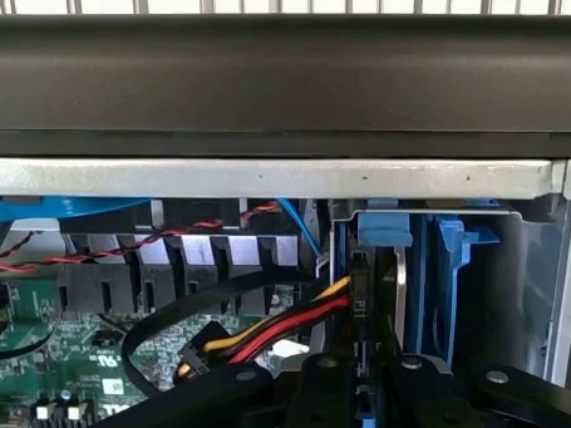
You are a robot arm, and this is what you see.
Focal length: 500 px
> Find the real distance, not the image one, between the point at (x=236, y=245) and the point at (x=107, y=305). (in centimeters) Answer in JSON.
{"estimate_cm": 7.3}
> What's the depth of the blue rail located at (x=448, y=286) in this frame? (in centimeters) Answer in JSON.
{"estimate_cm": 18.4}
> Work out how far the point at (x=175, y=16) is from the camera's viewpoint. (in centimeters) Answer in JSON.
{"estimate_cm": 13.5}
